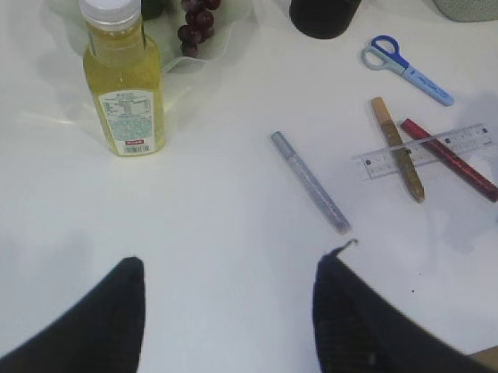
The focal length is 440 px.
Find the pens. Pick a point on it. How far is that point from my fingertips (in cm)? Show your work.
Where the fingertips would meet: pixel (230, 287), depth ~ 12.0 cm
Pens: pixel (311, 181), depth ~ 46.0 cm
Ahead = object depth - fingertip depth = 46.0 - 12.0 = 34.0 cm
Right of the fingertips ~ 9.1 cm
Down from the fingertips ~ -2.1 cm
Total distance = sqrt(ahead**2 + right**2 + down**2) = sqrt(34.0**2 + 9.1**2 + (-2.1)**2) = 35.3 cm
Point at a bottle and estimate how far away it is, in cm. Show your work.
Position in the image: (121, 70)
Opposite edges: (83, 66), (159, 60)
Apparent size = sqrt((159 - 83)**2 + (66 - 60)**2) = 76 px
Actual size ~ 5.9 cm
Depth = focal length * actual size / apparent size = 440 * 5.9 / 76 = 34.2 cm
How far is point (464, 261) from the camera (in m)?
0.454
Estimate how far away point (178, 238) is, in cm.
43.2
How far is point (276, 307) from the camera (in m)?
0.417
